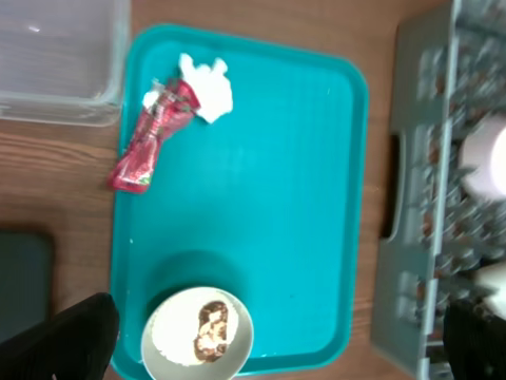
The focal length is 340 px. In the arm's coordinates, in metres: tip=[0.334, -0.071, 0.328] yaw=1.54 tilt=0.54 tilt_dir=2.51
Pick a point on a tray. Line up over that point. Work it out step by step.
Tray: pixel (240, 226)
Spot straight below the gripper: (190, 213)
Error right in the picture: about 0.062 m
Error up in the picture: about -0.018 m
Picture right, in the arm's axes = (cos(yaw), sin(yaw)) = (cos(1.54), sin(1.54)) = (0.031, 1.000)
Picture up, in the arm's axes = (-sin(yaw), cos(yaw)) = (-1.000, 0.031)
Move = error right * picture right + error up * picture up = 0.062 * (0.031, 1.000) + (-0.018) * (-1.000, 0.031) = (0.020, 0.061) m
Target = tip + move = (0.334, -0.071) + (0.020, 0.061) = (0.354, -0.010) m
Distance to move = sqrt(0.020^2 + 0.061^2) = 0.064 m
Already lined up (within 0.02 m)? 0.064 >= 0.02, so no
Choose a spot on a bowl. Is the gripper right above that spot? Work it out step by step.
Bowl: pixel (198, 296)
Spot straight below the gripper: (190, 213)
Error right in the picture: about 0.008 m
Error up in the picture: about -0.097 m
Picture right, in the arm's axes = (cos(yaw), sin(yaw)) = (cos(1.54), sin(1.54)) = (0.031, 1.000)
Picture up, in the arm's axes = (-sin(yaw), cos(yaw)) = (-1.000, 0.031)
Move = error right * picture right + error up * picture up = 0.008 * (0.031, 1.000) + (-0.097) * (-1.000, 0.031) = (0.097, 0.005) m
Target = tip + move = (0.334, -0.071) + (0.097, 0.005) = (0.431, -0.066) m
Distance to move = sqrt(0.097^2 + 0.005^2) = 0.097 m
Lined up (within 0.02 m)? 0.097 >= 0.02, so no
